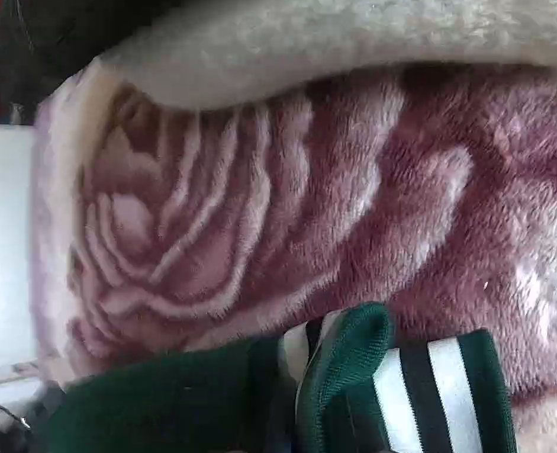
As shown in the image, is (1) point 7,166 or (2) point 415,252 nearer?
(2) point 415,252

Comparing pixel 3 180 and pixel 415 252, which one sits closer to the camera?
pixel 415 252

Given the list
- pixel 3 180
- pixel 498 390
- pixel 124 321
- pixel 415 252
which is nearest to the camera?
pixel 498 390

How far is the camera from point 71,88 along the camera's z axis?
1.544ft

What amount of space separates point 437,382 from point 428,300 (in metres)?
0.037

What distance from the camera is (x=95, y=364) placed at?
36.2cm

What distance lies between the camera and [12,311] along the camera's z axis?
1.227 meters

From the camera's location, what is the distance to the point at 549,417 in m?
0.104

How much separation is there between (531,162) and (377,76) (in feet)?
0.277

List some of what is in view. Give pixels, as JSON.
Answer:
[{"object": "rose-patterned blanket", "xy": [430, 177]}]

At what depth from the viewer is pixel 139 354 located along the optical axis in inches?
11.38

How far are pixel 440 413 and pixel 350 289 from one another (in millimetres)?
72

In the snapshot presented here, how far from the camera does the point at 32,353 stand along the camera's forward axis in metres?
1.243

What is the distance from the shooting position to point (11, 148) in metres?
1.346

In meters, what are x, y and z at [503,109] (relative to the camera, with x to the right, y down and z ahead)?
(0.091, -0.054, 0.128)

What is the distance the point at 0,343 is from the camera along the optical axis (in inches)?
45.22

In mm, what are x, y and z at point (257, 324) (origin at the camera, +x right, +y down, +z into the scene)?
(-13, 56, 206)

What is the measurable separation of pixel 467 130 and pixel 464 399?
111mm
